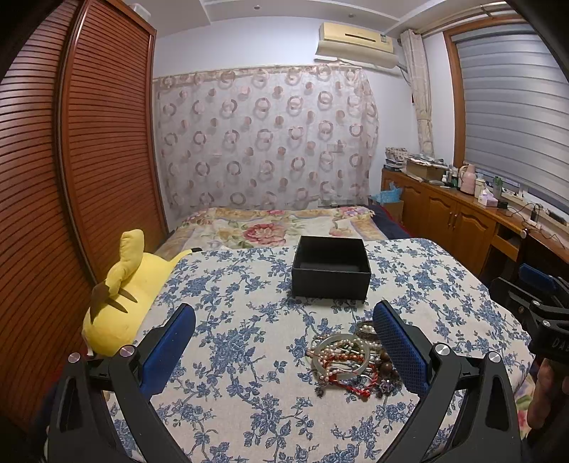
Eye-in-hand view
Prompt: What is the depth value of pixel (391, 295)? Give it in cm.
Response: About 35.3 centimeters

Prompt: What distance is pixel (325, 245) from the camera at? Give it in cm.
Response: About 45.0 centimeters

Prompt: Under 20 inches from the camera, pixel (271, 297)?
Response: Yes

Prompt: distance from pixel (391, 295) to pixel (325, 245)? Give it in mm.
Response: About 170 millimeters

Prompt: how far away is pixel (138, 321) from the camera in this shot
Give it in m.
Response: About 0.442 meters

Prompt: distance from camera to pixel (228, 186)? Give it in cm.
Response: About 214.1 centimeters

